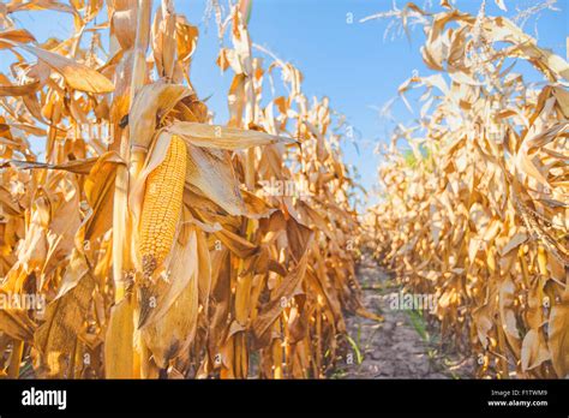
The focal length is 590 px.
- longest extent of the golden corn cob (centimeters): 18.5
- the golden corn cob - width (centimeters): 4.9
